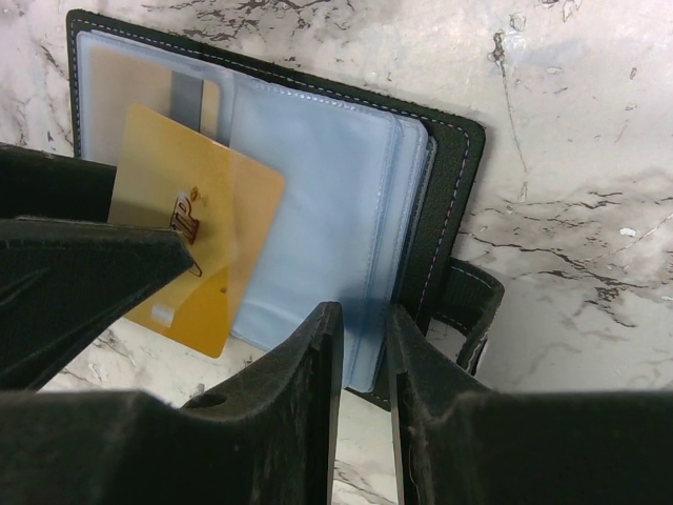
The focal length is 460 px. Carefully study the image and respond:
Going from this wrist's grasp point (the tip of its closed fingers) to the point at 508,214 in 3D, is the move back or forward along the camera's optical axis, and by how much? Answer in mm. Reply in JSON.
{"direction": "back", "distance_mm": 23}

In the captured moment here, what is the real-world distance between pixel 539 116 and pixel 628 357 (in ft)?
0.236

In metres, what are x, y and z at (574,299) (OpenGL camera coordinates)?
(0.068, -0.013, -0.124)

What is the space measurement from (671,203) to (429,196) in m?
0.061

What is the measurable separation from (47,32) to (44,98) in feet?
0.090

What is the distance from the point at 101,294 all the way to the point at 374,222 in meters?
0.080

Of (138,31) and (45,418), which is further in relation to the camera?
(138,31)

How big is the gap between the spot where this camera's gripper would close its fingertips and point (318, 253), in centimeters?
2.4

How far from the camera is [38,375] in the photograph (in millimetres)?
131

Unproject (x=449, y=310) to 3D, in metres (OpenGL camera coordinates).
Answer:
(0.035, -0.018, -0.139)

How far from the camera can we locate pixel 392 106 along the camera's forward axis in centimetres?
12.9

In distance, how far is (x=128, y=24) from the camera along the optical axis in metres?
0.166

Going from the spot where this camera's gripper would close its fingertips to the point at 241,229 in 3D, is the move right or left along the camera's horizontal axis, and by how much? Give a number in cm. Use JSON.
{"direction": "left", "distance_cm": 4.1}

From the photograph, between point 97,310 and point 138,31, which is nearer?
point 97,310

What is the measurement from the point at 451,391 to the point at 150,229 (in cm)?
10.0

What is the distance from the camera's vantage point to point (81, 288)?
130 millimetres

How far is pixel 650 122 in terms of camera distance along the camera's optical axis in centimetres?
10.3

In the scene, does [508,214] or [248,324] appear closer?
[508,214]

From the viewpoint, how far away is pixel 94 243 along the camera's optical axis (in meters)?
0.126

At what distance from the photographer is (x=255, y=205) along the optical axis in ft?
0.503

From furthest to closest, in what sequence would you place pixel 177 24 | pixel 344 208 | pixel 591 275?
pixel 177 24 > pixel 344 208 > pixel 591 275

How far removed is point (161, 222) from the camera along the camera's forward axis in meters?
0.162

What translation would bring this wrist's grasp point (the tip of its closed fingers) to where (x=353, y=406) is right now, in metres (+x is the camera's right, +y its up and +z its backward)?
(-0.002, -0.039, -0.026)

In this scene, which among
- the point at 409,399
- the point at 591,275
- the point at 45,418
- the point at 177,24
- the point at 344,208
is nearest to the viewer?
the point at 45,418

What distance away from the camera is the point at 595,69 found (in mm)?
106

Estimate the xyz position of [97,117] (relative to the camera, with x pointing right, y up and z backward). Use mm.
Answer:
(-88, 50, -177)
